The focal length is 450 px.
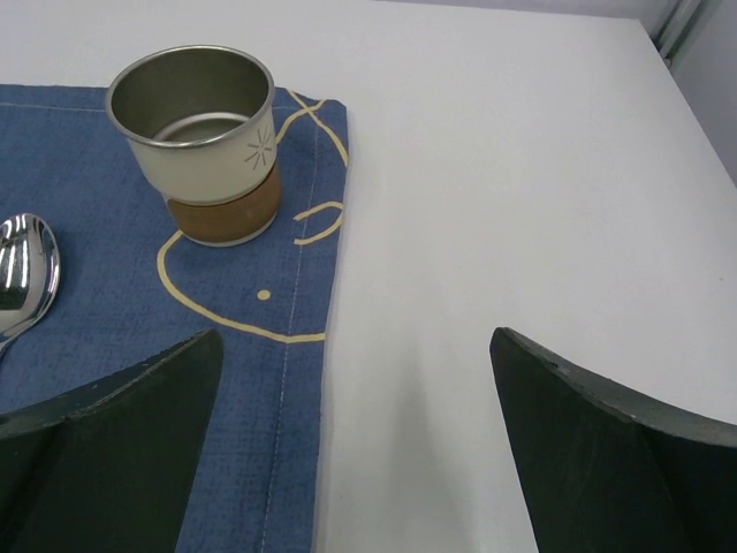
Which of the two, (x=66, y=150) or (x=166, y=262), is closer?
(x=166, y=262)

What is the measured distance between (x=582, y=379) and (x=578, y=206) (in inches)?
8.94

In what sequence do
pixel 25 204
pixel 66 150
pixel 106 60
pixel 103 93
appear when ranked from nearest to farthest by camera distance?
pixel 25 204
pixel 66 150
pixel 103 93
pixel 106 60

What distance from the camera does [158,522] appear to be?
10.4cm

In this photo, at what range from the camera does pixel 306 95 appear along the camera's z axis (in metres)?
0.347

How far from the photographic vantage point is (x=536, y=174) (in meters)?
0.312

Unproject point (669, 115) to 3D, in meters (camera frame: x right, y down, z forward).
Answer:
(0.244, -0.133, 0.361)

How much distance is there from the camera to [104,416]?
0.083m

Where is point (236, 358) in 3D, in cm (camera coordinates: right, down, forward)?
(-6.6, 3.9, 22.4)

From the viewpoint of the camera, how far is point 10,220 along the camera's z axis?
236mm

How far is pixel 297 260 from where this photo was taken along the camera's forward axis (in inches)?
10.25

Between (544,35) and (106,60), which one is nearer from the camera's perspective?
(106,60)

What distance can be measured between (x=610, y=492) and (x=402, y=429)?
0.460ft

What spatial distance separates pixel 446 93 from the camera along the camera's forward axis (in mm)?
358

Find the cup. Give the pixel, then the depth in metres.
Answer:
(202, 128), 0.257 metres

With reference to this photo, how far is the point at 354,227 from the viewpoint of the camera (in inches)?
10.93

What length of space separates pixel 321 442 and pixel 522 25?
0.421 metres

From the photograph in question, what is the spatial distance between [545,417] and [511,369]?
0.082ft

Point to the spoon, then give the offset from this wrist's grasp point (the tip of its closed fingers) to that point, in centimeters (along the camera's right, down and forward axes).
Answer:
[25,271], offset (-17.1, -2.5, 7.8)
